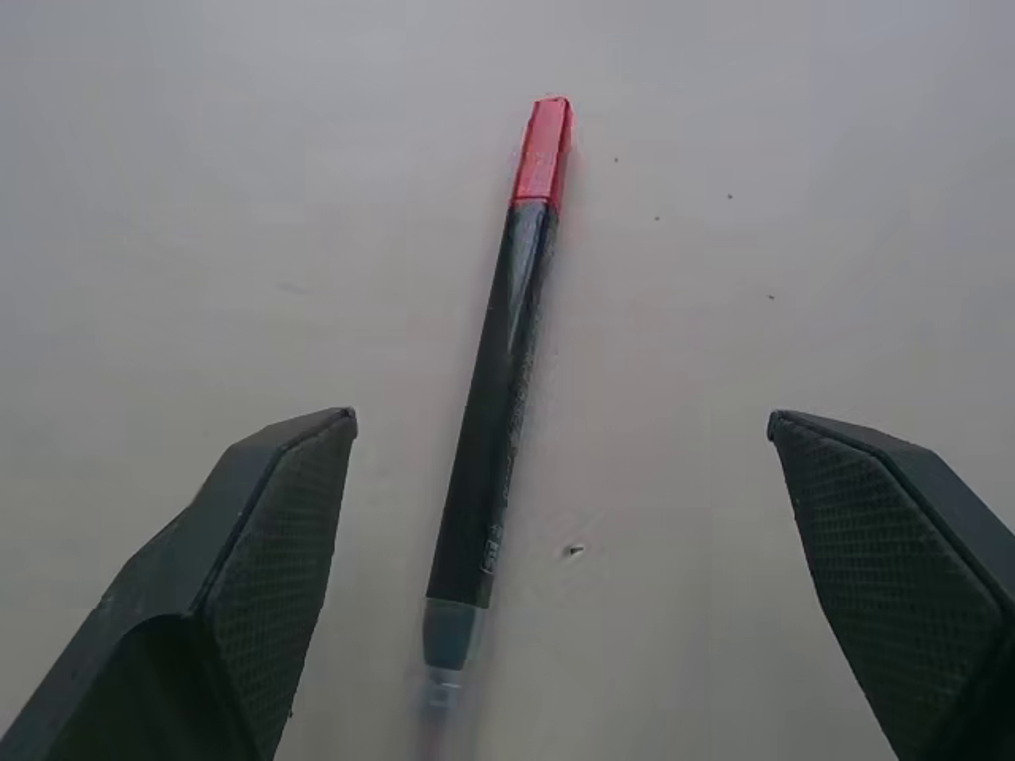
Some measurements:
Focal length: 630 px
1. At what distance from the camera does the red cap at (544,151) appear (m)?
Looking through the camera, the red cap at (544,151) is about 0.145 meters away.
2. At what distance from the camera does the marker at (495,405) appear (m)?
Looking through the camera, the marker at (495,405) is about 0.120 meters away.
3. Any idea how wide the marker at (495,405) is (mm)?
In reality, the marker at (495,405) is 10 millimeters wide.
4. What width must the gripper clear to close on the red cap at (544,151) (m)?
The true width of the red cap at (544,151) is 0.010 meters.
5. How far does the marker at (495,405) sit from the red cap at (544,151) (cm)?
Going straight from the red cap at (544,151) to the marker at (495,405) covers 6.4 centimeters.
